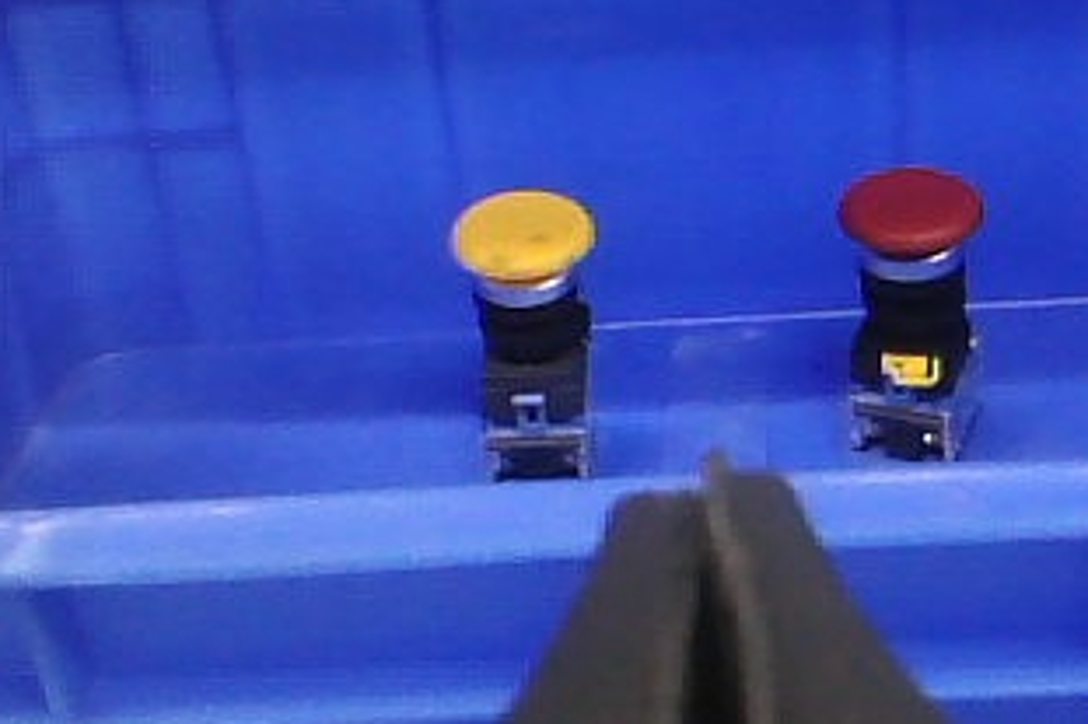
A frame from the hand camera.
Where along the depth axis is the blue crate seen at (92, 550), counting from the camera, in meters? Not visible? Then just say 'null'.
0.215 meters
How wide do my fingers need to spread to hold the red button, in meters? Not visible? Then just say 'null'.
0.038 meters
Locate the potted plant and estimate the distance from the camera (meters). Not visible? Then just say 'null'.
null
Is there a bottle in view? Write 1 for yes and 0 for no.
0
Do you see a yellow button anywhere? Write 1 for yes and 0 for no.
1
